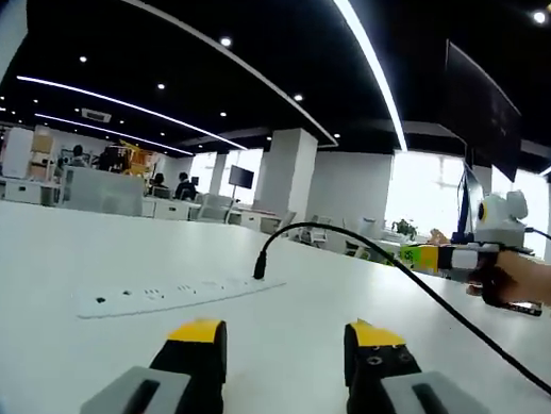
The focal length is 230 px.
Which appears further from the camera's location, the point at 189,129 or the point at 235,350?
the point at 189,129

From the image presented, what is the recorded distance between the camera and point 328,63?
2.538m

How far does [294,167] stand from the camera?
13.963 feet

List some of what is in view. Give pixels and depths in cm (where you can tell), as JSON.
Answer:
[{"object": "white table", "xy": [30, 251]}, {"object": "black data cable", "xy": [423, 288]}, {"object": "white power strip", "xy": [173, 296], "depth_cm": 21.0}]

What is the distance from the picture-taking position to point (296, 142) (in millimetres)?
4316

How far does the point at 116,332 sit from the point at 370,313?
0.284 metres

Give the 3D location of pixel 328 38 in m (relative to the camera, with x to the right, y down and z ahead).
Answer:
(0.605, -2.012, 2.073)

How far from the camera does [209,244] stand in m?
0.523

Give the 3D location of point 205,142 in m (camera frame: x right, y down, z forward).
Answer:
(-1.827, -1.707, 5.535)

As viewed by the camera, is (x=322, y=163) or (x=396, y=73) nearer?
(x=396, y=73)

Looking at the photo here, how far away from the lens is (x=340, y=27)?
1824mm

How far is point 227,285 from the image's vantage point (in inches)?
10.94

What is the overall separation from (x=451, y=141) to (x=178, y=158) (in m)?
6.786

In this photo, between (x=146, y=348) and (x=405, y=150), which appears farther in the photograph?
(x=405, y=150)

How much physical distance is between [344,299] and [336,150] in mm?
5437

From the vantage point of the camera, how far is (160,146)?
214.55 inches

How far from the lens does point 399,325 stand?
0.217 m

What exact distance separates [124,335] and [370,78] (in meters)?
3.433
